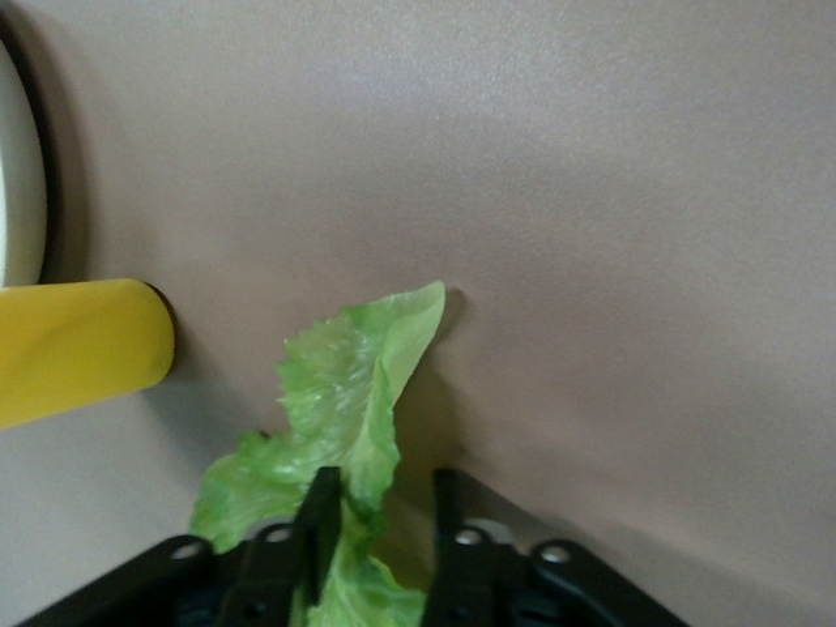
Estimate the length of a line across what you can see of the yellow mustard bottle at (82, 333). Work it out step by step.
Physical size ≈ 4.5 cm
Edges: (79, 282), (88, 403)
Size in pixels = √((88 - 79)² + (403 - 282)²) = 121 px
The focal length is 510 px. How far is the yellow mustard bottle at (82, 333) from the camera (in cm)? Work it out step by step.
Distance from the camera = focal length × physical size / size in pixels = 510 × 4.5 / 121 = 19.0 cm
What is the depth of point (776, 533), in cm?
11.8
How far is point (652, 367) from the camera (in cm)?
12.5
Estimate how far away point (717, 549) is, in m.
0.124
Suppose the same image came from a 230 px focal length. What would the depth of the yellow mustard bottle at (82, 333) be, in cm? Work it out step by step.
Distance from the camera = focal length × physical size / size in pixels = 230 × 4.5 / 121 = 8.6 cm
